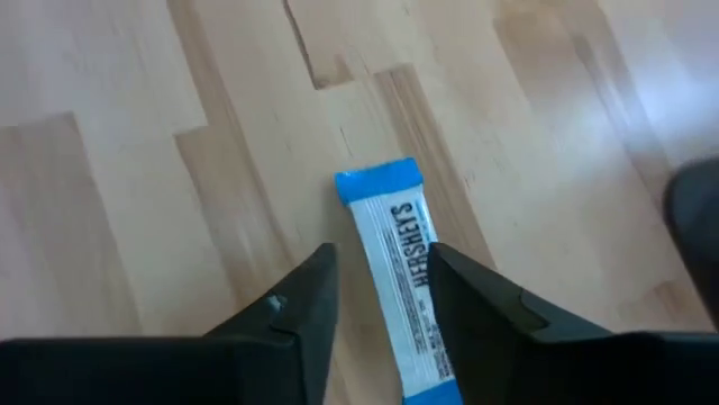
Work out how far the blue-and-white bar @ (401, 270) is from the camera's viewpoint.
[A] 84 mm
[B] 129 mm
B
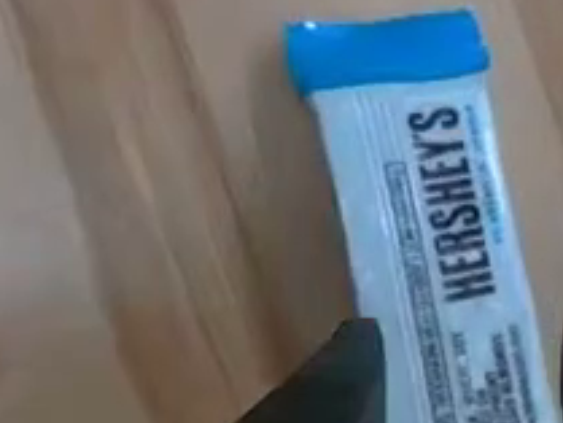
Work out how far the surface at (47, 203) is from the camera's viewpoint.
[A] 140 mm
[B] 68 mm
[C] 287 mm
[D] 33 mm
A
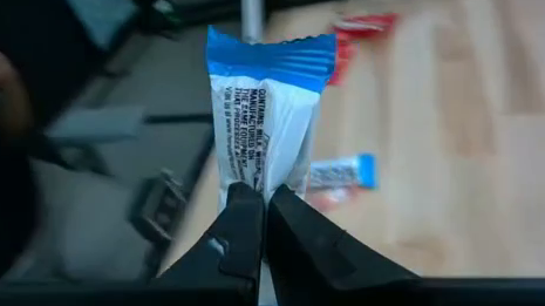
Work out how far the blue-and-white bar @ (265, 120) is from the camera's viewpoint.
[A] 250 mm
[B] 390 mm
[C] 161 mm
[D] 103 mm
D
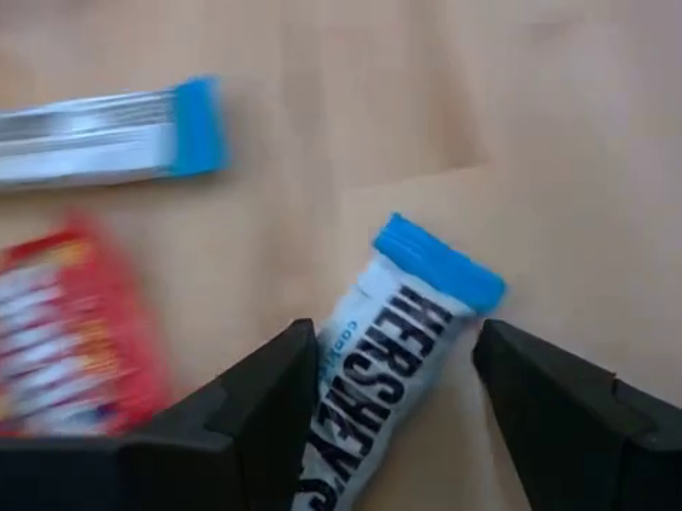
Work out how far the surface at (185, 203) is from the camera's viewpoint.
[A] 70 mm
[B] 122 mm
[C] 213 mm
B
